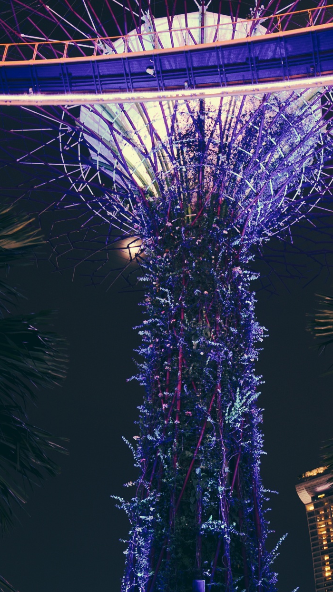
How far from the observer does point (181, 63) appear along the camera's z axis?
721 inches

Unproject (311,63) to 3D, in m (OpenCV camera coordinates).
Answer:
(2.76, -4.42, 17.83)

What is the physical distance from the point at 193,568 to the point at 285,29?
34.7ft

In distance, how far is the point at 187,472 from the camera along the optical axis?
15882mm

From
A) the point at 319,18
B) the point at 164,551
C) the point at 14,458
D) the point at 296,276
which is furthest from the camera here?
the point at 296,276

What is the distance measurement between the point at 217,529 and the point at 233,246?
574cm

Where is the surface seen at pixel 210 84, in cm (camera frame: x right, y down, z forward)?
(86, -412, 1835)

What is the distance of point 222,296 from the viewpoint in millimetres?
17691

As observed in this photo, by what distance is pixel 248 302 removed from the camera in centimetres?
1806

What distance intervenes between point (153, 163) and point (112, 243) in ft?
9.08

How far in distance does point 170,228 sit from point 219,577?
22.5 feet

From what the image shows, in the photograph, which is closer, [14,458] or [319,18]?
[14,458]

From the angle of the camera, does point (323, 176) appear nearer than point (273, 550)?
No

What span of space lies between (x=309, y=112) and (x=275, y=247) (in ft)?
10.6

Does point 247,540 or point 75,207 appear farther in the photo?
point 75,207

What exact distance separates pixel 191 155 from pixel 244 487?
6.76 m

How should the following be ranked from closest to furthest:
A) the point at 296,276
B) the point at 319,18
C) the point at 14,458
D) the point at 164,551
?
the point at 14,458 < the point at 164,551 < the point at 319,18 < the point at 296,276

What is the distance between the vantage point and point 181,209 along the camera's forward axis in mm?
18550

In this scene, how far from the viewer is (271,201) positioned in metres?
19.2

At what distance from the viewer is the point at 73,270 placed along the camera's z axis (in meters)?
22.1

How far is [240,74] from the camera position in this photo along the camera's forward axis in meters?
18.3

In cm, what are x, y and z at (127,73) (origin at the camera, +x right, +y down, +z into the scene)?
(-76, -440, 1860)

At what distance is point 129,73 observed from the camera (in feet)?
61.0
